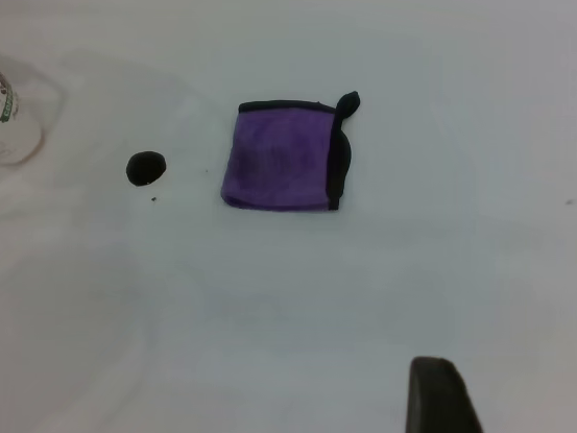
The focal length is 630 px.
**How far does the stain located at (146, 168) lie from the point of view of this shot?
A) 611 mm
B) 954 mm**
A

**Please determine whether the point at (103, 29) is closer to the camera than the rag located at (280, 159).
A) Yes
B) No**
B

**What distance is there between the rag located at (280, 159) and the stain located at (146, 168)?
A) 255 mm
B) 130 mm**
B

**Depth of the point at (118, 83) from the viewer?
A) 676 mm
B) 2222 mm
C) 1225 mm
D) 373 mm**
A

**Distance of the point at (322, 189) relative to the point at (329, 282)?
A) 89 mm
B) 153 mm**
A

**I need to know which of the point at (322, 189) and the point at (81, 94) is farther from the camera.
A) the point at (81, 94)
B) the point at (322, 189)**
A

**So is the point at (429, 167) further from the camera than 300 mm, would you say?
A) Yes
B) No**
A

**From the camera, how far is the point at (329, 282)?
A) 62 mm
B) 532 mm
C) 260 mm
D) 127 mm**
B

